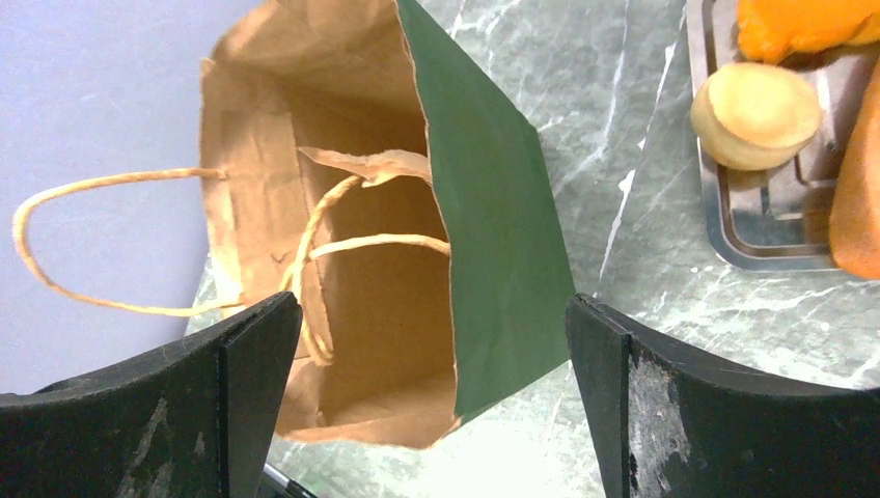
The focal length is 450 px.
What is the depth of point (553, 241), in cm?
36.4
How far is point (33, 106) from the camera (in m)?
0.439
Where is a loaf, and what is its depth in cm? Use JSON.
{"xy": [853, 223], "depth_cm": 28.8}
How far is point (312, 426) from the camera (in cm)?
21.4
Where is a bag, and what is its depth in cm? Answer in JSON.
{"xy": [306, 116], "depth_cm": 29.2}
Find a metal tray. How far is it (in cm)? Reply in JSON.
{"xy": [768, 206], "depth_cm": 34.9}
